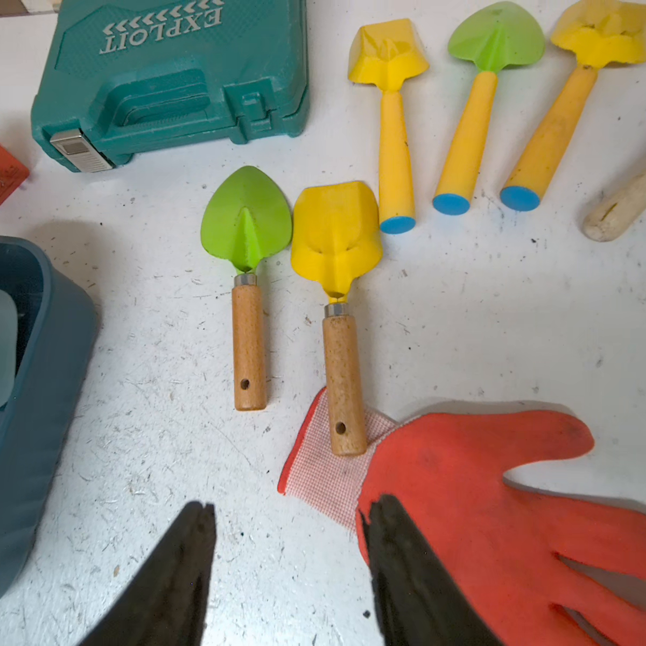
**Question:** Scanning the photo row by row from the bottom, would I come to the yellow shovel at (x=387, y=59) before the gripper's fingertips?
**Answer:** No.

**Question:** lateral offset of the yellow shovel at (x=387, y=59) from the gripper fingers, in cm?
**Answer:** Roughly 8.1 centimeters right for the yellow shovel at (x=387, y=59).

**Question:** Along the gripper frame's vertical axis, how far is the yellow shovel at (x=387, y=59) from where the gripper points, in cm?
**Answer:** The gripper's vertical error to the yellow shovel at (x=387, y=59), expressed in its own frame, is 13.0 centimeters up.

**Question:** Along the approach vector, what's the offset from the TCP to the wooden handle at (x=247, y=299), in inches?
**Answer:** Roughly 6.5 inches ahead of the tips.

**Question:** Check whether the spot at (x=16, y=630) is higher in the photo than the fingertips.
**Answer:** No.

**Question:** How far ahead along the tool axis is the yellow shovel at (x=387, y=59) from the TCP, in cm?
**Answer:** 28.5 centimeters in the pointing direction.

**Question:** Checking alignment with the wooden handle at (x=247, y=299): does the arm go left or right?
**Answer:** My answer: left.

